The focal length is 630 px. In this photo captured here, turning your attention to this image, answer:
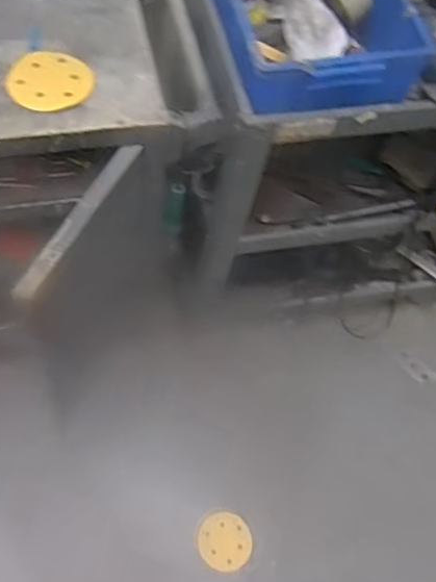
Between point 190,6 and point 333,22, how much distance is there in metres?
0.26

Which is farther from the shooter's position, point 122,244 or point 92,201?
point 122,244

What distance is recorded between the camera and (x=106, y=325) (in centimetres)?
146.3

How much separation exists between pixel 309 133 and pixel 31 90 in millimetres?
413

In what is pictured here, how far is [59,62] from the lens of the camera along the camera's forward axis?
0.91 metres

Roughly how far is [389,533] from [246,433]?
406mm

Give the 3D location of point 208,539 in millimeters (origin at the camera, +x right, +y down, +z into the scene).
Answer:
(-22, 555, 1411)

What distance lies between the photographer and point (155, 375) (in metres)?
1.51

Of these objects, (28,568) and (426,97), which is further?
(28,568)

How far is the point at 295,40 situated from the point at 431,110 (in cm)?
24.2

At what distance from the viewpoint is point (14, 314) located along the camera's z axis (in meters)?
1.42

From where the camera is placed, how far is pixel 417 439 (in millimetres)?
1625

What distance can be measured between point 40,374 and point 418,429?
0.96 m

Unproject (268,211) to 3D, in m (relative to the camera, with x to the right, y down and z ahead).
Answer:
(0.102, -0.158, 1.260)

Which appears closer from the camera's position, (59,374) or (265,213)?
(265,213)

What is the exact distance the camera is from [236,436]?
154.9 centimetres

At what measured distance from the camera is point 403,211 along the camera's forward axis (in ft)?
4.25

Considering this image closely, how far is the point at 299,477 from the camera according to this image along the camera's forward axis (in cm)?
156.1

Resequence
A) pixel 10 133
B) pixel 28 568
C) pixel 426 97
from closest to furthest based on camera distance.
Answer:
pixel 10 133 < pixel 426 97 < pixel 28 568

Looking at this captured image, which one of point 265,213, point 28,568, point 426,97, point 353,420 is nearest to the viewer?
point 426,97

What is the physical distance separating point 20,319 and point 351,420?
0.86 m

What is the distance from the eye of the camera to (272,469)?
5.078 ft

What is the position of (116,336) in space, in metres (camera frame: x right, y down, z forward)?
(-0.241, 0.108, 1.474)
